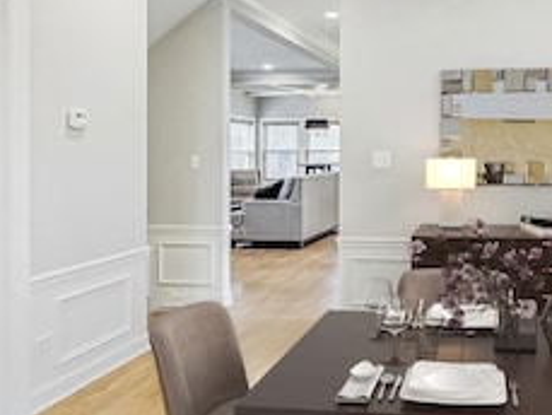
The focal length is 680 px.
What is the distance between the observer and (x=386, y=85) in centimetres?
477

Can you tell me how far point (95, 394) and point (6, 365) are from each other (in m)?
0.56

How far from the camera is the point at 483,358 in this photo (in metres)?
1.86

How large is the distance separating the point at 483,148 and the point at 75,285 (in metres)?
2.69

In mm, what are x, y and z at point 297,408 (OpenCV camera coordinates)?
(60, 460, 1565)

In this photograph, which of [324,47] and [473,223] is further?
[324,47]

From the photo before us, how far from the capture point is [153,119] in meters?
6.19

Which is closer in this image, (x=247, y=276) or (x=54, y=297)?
(x=54, y=297)

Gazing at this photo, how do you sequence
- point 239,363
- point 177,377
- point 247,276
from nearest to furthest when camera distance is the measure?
1. point 177,377
2. point 239,363
3. point 247,276

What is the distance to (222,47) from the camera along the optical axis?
5.93m

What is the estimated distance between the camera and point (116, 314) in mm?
4404

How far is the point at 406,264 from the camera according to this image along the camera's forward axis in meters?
4.70

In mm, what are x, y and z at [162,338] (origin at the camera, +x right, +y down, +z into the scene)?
(-301, 377, 2044)

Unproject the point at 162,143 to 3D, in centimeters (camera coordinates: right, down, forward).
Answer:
(-90, -54, 617)

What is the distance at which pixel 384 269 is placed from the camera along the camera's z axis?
4.79m

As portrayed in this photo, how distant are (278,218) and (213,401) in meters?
7.76

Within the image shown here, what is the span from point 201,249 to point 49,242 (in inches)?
93.2

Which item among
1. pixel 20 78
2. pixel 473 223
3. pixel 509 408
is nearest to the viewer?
pixel 509 408

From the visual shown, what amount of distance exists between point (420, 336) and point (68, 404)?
2533 mm

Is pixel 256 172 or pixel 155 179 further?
pixel 256 172

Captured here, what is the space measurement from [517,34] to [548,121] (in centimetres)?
65

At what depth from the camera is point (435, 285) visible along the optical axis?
8.87 feet

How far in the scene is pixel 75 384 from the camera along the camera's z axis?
402 cm
